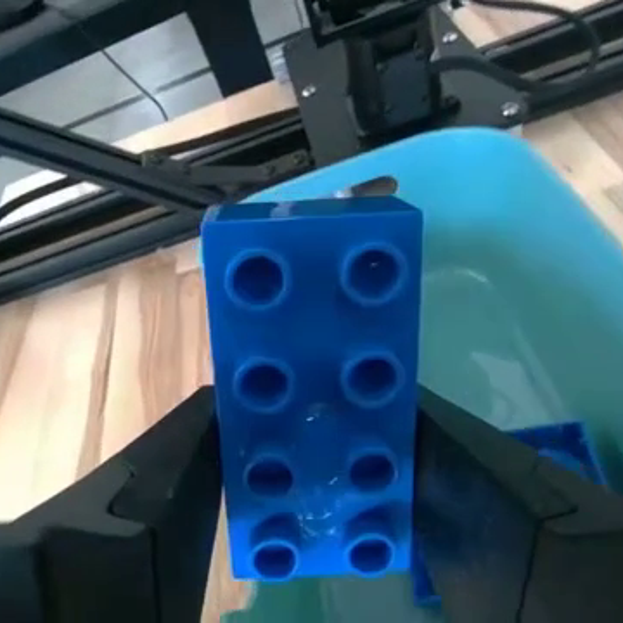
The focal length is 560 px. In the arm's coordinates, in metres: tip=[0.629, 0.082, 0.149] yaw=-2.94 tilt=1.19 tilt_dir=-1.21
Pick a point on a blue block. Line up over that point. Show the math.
Blue block: at (312, 411)
Going straight down, the gripper lands at: (309, 410)
Error right in the picture ≈ 0.005 m
Error up in the picture ≈ -0.012 m
Picture right, in the arm's axes = (cos(yaw), sin(yaw)) = (cos(-2.94), sin(-2.94)) = (-0.980, -0.200)
Picture up, in the arm's axes = (-sin(yaw), cos(yaw)) = (0.200, -0.980)
Move = error right × picture right + error up × picture up = 0.005 × (-0.980, -0.200) + (-0.012) × (0.200, -0.980) = (-0.007, 0.011) m
New position = tip + move = (0.629, 0.082) + (-0.007, 0.011) = (0.622, 0.093) m
Length of the move = √((-0.007)² + 0.011²) = 0.013 m
Lined up already (within 0.02 m)? 0.013 < 0.02, so yes
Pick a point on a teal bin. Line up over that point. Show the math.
Teal bin: at (594, 260)
Going straight down, the gripper lands at: (309, 410)
Error right in the picture ≈ 0.086 m
Error up in the picture ≈ 0.080 m
Picture right, in the arm's axes = (cos(yaw), sin(yaw)) = (cos(-2.94), sin(-2.94)) = (-0.980, -0.200)
Picture up, in the arm's axes = (-sin(yaw), cos(yaw)) = (0.200, -0.980)
Move = error right × picture right + error up × picture up = 0.086 × (-0.980, -0.200) + 0.080 × (0.200, -0.980) = (-0.068, -0.096) m
New position = tip + move = (0.629, 0.082) + (-0.068, -0.096) = (0.561, -0.014) m
Length of the move = √((-0.068)² + (-0.096)²) = 0.118 m
Lined up already (within 0.02 m)? 0.118 ≥ 0.02, so no
